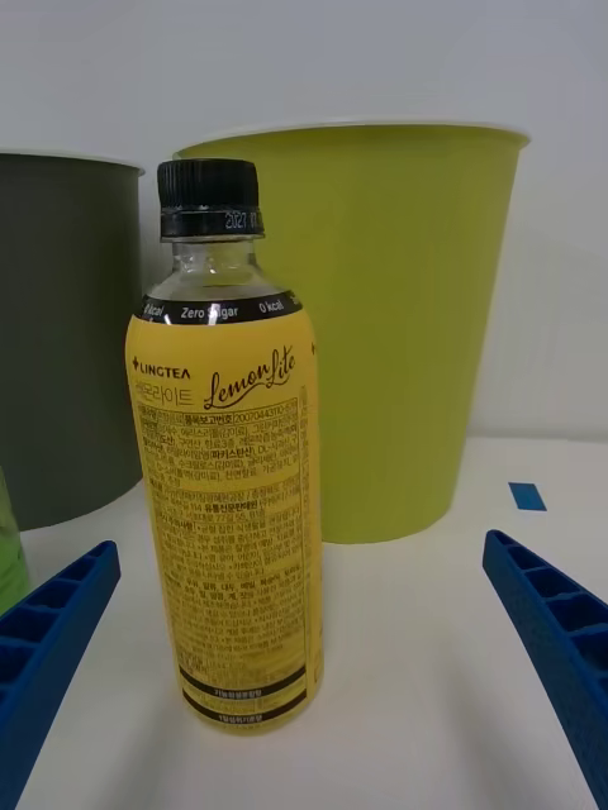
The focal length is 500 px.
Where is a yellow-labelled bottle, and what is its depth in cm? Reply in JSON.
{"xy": [228, 456], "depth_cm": 14.9}
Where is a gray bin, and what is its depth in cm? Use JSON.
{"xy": [65, 343], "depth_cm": 30.1}
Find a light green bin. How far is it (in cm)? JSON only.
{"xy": [381, 330], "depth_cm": 25.5}
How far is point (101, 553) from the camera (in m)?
0.140
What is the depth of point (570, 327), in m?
0.410
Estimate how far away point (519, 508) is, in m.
0.341
